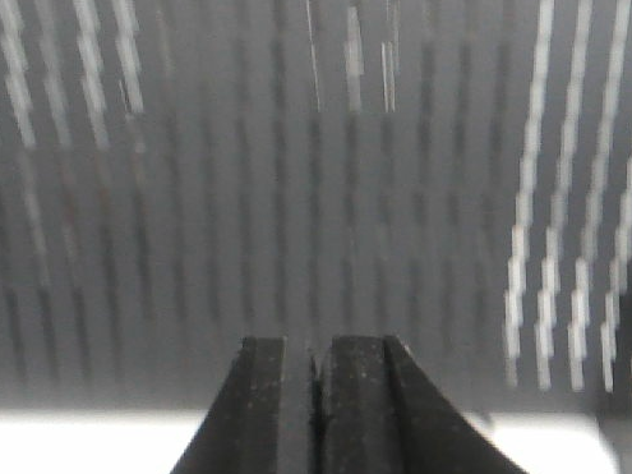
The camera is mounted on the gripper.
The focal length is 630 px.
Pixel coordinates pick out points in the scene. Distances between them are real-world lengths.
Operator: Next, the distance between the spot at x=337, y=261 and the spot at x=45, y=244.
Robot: 13.9 cm.
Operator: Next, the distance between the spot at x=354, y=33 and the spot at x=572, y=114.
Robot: 10.3 cm.
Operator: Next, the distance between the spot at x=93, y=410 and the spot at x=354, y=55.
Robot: 21.8 cm.
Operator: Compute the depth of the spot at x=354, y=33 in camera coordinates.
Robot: 27.1 cm.
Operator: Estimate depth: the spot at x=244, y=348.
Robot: 10.6 cm.
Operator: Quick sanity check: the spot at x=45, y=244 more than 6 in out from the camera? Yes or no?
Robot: Yes.
